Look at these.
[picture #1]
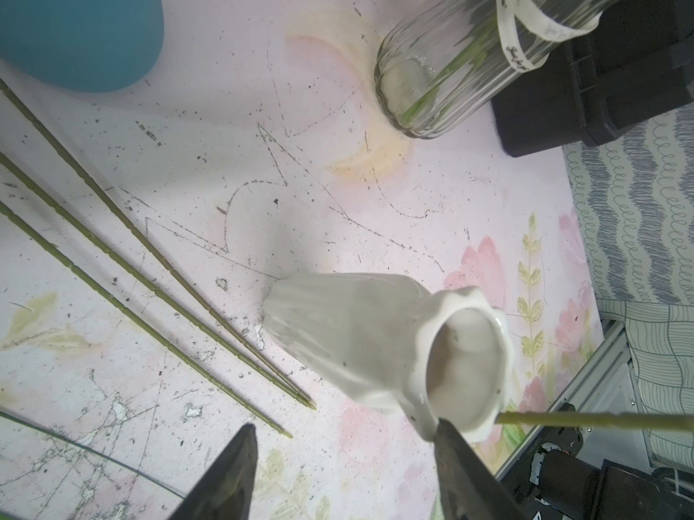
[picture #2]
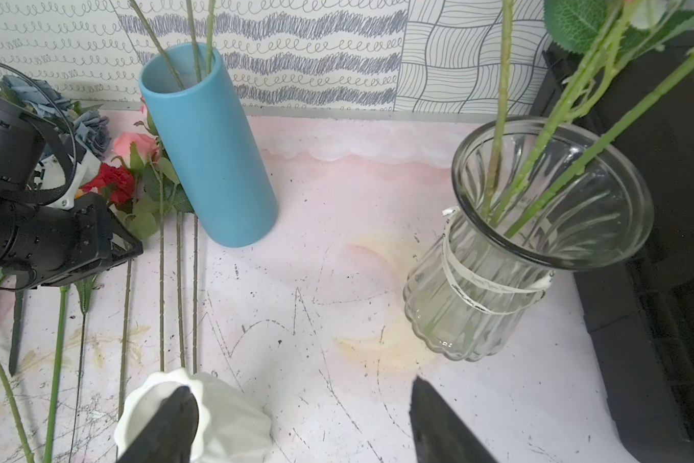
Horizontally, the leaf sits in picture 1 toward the left.
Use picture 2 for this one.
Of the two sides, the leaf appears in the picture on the right.
